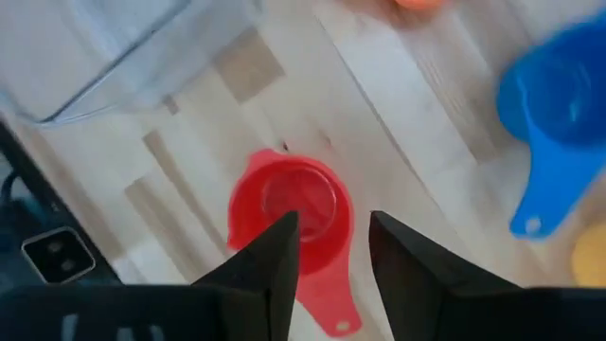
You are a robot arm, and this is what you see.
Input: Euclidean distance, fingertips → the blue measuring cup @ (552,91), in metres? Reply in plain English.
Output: Approximately 0.219m.
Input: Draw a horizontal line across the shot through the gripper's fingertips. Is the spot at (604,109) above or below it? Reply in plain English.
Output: In the shot, the spot at (604,109) is above the gripper's fingertips.
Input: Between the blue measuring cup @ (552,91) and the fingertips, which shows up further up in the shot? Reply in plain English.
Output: The blue measuring cup @ (552,91) is further up in the shot.
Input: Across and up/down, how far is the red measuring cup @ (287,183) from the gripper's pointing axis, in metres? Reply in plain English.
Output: The gripper should go 0.027m left and 0.038m down.
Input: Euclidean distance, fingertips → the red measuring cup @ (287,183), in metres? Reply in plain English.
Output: Approximately 0.138m.
